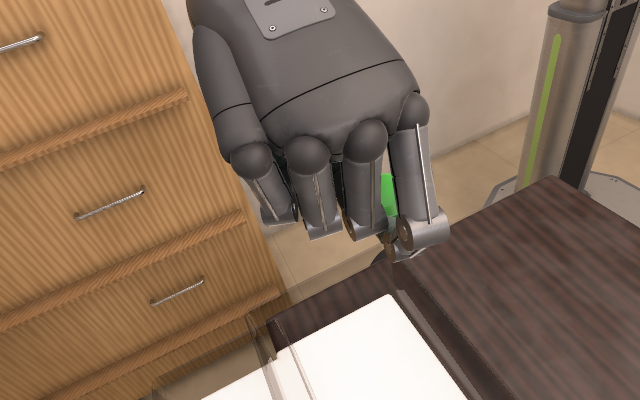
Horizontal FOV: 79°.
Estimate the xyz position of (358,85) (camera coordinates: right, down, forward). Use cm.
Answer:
(1.5, -4.6, 15.7)

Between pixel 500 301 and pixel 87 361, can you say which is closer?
pixel 500 301

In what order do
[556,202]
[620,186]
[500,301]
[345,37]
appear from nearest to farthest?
1. [345,37]
2. [500,301]
3. [556,202]
4. [620,186]

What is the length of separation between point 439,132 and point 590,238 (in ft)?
4.61

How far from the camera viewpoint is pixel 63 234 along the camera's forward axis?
93.5cm

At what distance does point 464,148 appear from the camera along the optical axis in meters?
2.08

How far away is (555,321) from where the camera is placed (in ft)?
1.81

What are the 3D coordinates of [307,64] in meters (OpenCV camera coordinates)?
(-0.005, -0.055, 0.158)

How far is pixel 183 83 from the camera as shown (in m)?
0.85

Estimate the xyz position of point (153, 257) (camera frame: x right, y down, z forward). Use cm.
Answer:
(-44.1, 15.2, 103.1)

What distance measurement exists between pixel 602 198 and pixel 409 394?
1228mm

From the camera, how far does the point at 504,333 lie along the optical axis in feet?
1.82

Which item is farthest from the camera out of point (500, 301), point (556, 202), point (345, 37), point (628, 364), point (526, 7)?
point (526, 7)

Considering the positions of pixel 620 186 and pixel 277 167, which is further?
pixel 620 186

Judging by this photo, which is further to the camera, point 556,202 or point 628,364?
point 556,202

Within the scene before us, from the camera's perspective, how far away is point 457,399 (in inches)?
19.09

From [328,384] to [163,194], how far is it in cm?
66.6

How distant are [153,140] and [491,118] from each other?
1.78 metres

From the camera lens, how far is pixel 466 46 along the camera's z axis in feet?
5.69

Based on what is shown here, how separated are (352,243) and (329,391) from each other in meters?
1.24

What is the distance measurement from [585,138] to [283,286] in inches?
41.74

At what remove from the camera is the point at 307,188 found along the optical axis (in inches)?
6.79

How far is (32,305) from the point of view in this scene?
98.9 cm
